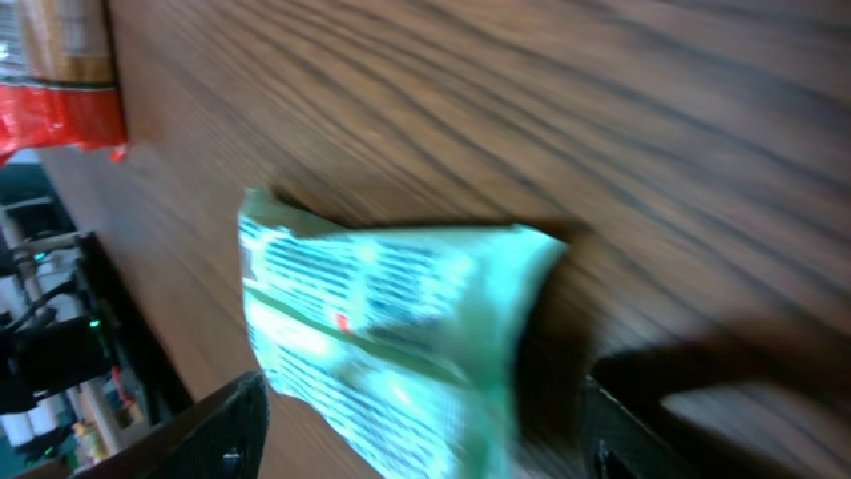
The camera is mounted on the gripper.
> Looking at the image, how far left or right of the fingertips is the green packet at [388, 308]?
0.8 cm left.
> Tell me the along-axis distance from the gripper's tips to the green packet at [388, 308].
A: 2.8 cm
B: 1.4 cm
B
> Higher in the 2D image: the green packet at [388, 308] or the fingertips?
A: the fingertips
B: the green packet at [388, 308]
B
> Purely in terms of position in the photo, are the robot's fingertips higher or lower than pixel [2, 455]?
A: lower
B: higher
B
